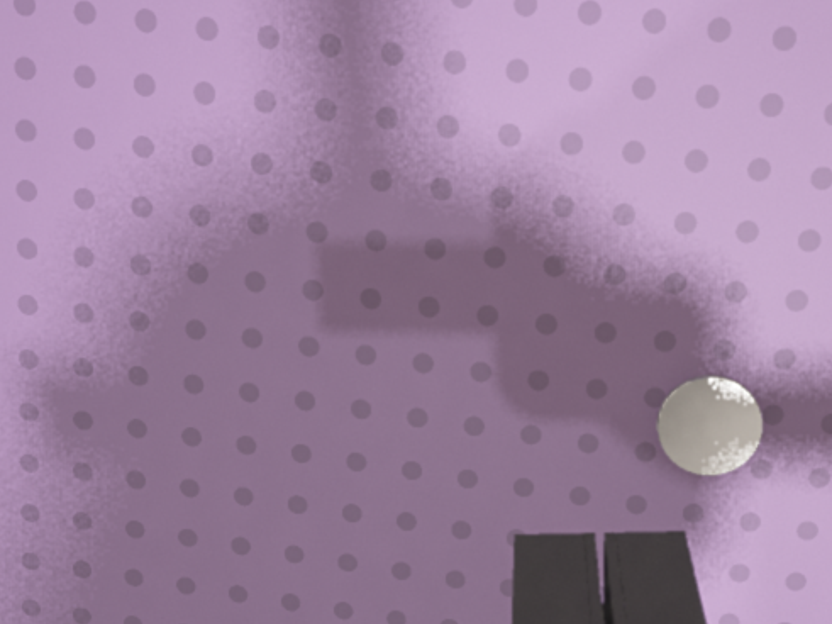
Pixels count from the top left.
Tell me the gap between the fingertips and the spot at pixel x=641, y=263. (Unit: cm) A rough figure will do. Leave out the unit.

6

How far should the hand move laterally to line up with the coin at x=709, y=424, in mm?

25 right

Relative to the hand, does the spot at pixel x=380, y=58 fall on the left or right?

left

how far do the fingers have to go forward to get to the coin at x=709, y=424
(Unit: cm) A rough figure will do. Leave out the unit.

5

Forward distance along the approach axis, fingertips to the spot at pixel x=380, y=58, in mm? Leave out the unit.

70

